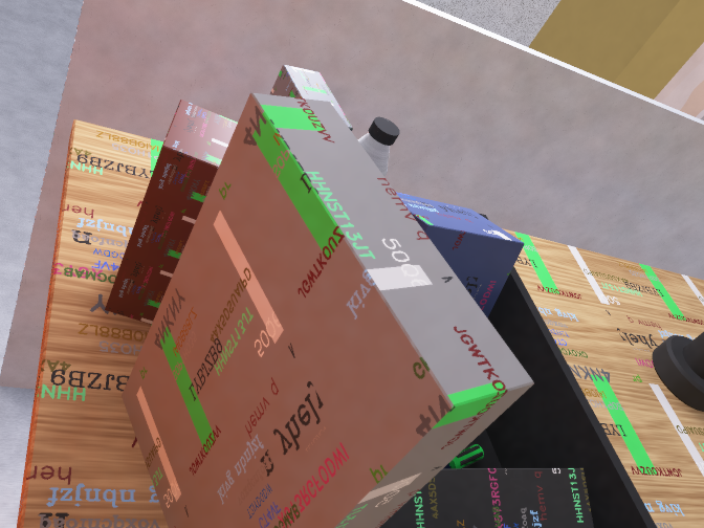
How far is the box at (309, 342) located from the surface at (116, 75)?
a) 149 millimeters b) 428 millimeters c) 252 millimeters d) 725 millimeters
d

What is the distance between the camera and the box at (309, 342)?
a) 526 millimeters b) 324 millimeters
b

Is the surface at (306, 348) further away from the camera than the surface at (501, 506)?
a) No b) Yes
a

